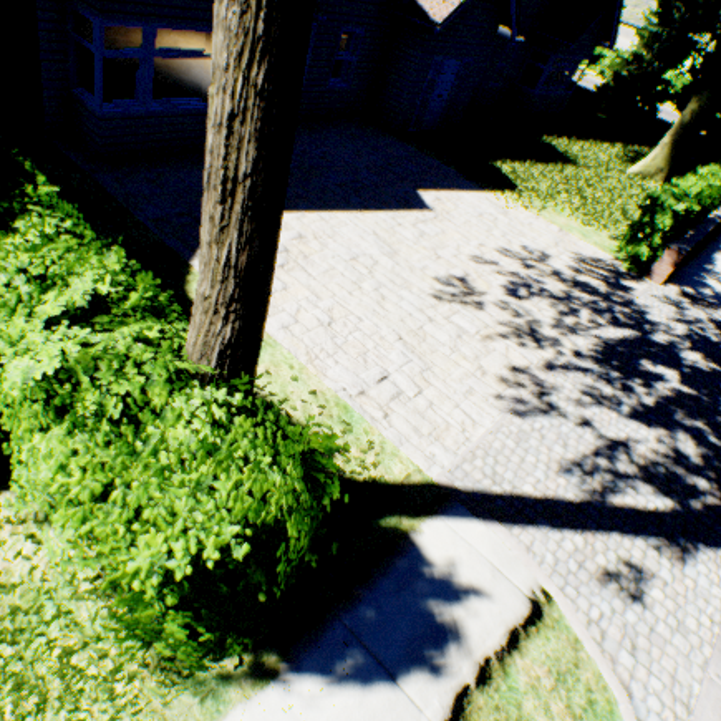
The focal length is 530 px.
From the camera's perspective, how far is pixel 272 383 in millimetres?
6998

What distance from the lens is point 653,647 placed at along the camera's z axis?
5886 millimetres

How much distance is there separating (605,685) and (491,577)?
1.29 m

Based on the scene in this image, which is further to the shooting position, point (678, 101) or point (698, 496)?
point (678, 101)

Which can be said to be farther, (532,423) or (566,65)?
(566,65)

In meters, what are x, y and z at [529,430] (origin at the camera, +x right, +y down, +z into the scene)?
(2.37, 0.98, 7.90)

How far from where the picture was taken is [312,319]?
8.32 metres

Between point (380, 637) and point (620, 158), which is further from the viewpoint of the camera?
point (620, 158)

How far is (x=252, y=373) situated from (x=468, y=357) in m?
5.18

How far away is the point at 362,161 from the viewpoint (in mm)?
14192

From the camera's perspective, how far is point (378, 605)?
514 centimetres

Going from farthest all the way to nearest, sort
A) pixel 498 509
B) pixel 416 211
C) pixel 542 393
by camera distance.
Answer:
pixel 416 211
pixel 542 393
pixel 498 509

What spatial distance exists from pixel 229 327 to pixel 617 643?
509 centimetres

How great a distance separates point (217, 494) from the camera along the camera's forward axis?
9.92 ft

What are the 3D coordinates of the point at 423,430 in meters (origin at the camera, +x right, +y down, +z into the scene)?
(0.80, 0.92, 7.24)

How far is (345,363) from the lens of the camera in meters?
7.76

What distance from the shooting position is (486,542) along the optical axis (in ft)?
20.0

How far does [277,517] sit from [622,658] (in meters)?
4.32

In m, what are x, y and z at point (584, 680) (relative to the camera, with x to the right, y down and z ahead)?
(2.05, 2.97, 5.28)

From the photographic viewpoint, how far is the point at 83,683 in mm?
3956

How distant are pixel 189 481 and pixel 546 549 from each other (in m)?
4.68

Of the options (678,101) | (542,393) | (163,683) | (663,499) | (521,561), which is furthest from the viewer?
(678,101)

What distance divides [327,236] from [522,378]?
4587 millimetres
